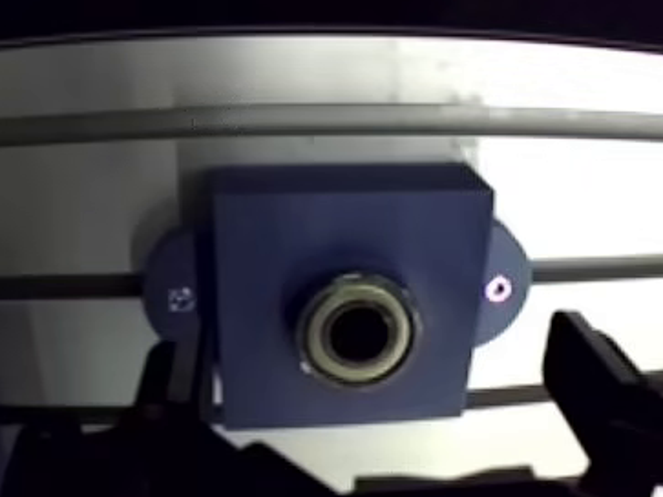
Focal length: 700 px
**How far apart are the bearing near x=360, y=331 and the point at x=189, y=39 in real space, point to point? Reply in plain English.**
They're about 3.6 inches apart.

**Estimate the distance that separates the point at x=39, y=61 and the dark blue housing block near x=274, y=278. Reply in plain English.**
3.5 inches

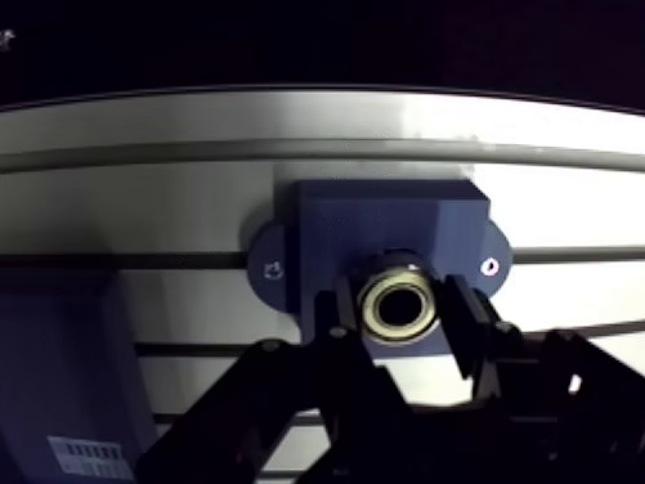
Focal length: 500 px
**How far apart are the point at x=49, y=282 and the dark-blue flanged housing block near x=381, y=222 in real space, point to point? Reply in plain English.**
They're about 5.8 inches apart.

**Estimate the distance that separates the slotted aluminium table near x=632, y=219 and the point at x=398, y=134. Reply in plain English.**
5.4 inches

